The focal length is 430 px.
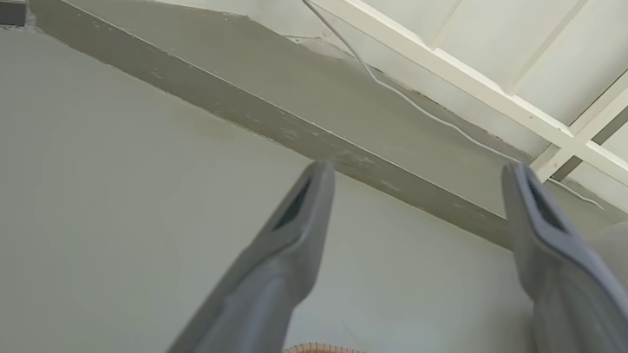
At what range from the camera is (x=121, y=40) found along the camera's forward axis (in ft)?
2.40

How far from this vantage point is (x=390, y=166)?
792mm

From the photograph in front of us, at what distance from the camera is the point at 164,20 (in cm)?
78.5

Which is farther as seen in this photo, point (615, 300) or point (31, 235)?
point (31, 235)

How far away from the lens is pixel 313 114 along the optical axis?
785 millimetres

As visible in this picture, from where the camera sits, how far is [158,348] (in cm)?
51.7

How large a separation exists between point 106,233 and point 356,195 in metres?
0.40

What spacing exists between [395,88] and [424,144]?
19.4cm

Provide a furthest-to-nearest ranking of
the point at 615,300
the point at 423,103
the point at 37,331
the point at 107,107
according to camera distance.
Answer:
the point at 423,103, the point at 107,107, the point at 37,331, the point at 615,300

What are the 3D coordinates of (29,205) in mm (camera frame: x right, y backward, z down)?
(-334, -567, 33)

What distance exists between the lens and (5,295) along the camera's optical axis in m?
0.50

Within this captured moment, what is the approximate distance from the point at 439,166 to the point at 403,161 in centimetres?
9.3

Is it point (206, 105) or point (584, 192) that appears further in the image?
point (584, 192)

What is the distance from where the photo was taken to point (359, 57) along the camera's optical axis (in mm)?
963

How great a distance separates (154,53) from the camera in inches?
28.91

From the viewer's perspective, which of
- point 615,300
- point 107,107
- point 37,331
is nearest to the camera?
point 615,300

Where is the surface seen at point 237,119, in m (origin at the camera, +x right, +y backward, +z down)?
(-0.133, -0.787, -0.103)

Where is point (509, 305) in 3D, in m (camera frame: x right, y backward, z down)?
(0.372, -0.768, 0.252)

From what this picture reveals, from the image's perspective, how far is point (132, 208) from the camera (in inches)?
24.29

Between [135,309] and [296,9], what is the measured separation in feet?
2.17

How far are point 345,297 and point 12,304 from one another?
392mm

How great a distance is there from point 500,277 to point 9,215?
0.78 metres
